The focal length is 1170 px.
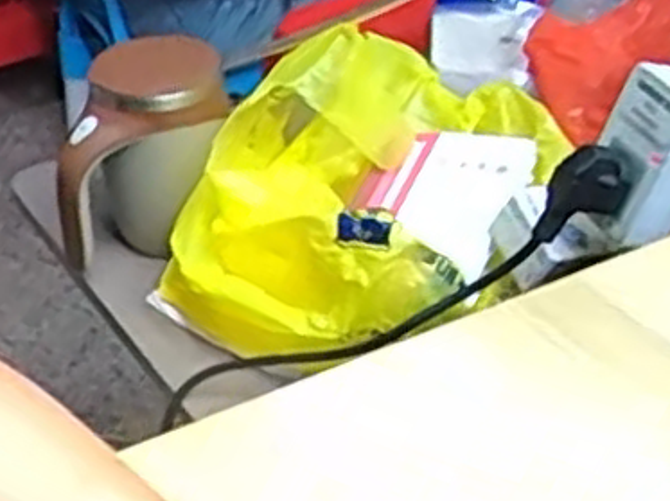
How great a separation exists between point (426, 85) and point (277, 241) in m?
0.187

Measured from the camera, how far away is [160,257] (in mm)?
818

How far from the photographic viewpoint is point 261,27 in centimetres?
164.9

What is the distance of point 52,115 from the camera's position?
81.64 inches

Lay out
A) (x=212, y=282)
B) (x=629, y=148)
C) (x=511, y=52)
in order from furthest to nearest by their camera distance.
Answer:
(x=511, y=52) → (x=212, y=282) → (x=629, y=148)

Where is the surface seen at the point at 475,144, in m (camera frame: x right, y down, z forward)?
(0.088, -0.067, 0.750)

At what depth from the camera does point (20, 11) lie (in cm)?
207.9

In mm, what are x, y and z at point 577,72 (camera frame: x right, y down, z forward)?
(176, -129, 872)

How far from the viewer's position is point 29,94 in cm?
208.7

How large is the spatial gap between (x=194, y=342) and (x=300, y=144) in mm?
144

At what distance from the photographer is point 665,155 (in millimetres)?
593

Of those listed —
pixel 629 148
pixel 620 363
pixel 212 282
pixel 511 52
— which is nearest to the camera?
pixel 620 363

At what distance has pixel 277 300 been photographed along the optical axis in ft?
2.203

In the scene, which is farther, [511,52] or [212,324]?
[511,52]

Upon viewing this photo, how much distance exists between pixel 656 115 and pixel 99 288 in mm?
379

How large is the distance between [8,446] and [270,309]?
397 millimetres

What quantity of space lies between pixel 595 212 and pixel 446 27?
16.76 inches

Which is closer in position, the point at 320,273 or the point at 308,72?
the point at 320,273

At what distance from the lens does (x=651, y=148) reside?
1.973 ft

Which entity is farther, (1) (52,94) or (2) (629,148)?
(1) (52,94)

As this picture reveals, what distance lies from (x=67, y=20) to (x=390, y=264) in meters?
1.301

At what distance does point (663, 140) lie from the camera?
1.952ft

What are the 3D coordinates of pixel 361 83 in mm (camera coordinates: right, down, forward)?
(16, -104, 734)
